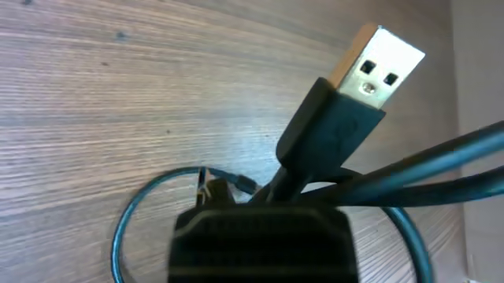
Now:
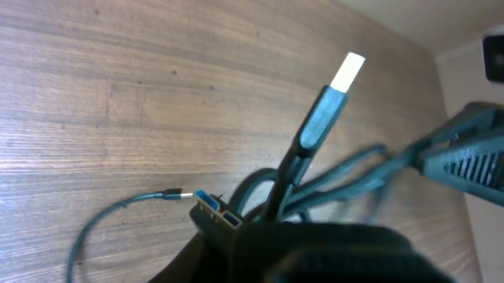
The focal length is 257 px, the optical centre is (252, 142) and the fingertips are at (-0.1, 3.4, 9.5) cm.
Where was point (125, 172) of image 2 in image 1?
out of view
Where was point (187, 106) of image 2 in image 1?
[69, 72]
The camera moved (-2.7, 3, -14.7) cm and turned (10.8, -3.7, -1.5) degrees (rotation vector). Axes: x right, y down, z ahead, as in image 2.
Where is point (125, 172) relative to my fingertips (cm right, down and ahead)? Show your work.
In image 1: out of view, so can't triangulate
Depth ≈ 27.6 cm
Right of the camera ≈ -13.8 cm
Down from the camera ≈ 3.3 cm
Offset = (right, down, depth) - fingertips = (-13.8, 3.3, 27.6) - (-0.1, 3.4, 9.5) = (-13.7, -0.1, 18.1) cm
Between the fingers? no
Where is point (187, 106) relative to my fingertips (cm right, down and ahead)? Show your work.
In image 1: (69, 72)
Lens distortion: small
With the camera's turn undone = (69, 72) rotated by (-10.8, 3.7, 1.5) degrees = (99, 120)
Shift in x = 99 - 187 = -88 px
Pixels from centre = 99 - 252 = -153 px
Depth = (focal length * move right - pixels from centre * move ahead) / shift = (257 * (-2.7) - (-153) * (-14.7)) / (-88) = (-693.9 - 2249.1) / (-88) = -2943 / (-88) = 33.4 cm
Right of the camera = (x - centre x) * depth / focal length = (187 - 252) * 33.4 / 257 = -8.4 cm
Down from the camera = (y - centre y) * depth / focal length = (106 - 142) * 33.4 / 257 = -4.7 cm
Offset = (right, down, depth) - fingertips = (-8.4, -4.7, 33.4) - (-0.1, 3.4, 9.5) = (-8.3, -8.1, 23.9) cm
Between the fingers? no
